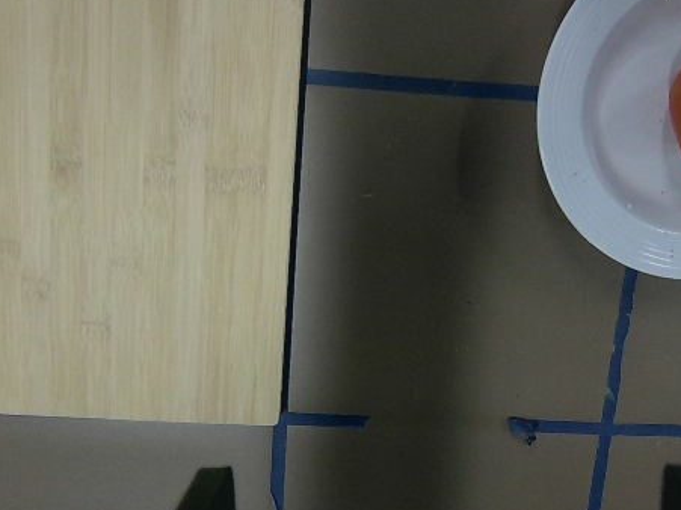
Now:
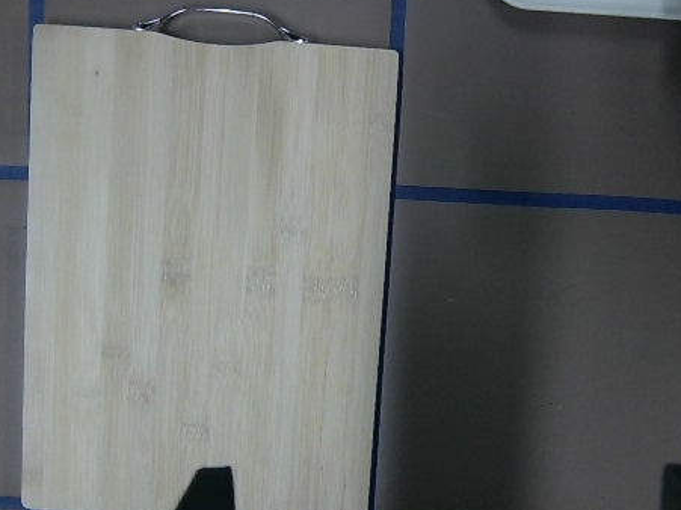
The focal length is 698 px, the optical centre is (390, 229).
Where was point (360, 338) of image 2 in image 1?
[269, 233]
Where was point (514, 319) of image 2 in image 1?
[433, 214]
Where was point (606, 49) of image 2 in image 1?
out of view
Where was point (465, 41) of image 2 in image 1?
out of view
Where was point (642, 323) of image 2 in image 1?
[565, 220]
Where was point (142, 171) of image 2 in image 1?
[22, 46]
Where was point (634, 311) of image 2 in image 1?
[558, 207]
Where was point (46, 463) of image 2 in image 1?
out of view
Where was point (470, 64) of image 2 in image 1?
out of view
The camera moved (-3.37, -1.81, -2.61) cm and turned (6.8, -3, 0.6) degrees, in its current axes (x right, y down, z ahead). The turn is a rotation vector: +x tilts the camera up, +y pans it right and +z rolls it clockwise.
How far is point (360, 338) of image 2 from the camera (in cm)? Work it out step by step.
Same point in image 1: (269, 233)
Lens distortion: small
Without the rotation = (269, 233) rotated by (-6.8, 3, -0.6) degrees = (306, 317)
Parallax in x = 306 - 360 = -54 px
Pixels from centre = 306 - 390 = -84 px
Depth = (focal length × move right - pixels from centre × move ahead) / parallax = (698 × (-3.37) - (-84) × (-2.61)) / (-54) = (-2352.26 - 219.24) / (-54) = -2571.5 / (-54) = 47.6 cm
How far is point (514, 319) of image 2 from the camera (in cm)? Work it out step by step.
Same point in image 1: (433, 214)
Lens distortion: small
Without the rotation = (433, 214) rotated by (-6.8, 3, -0.6) degrees = (470, 297)
Parallax in x = 470 - 514 = -44 px
Pixels from centre = 470 - 390 = 80 px
Depth = (focal length × move right - pixels from centre × move ahead) / parallax = (698 × (-3.37) - 80 × (-2.61)) / (-44) = (-2352.26 - (-208.8)) / (-44) = -2143.46 / (-44) = 48.7 cm
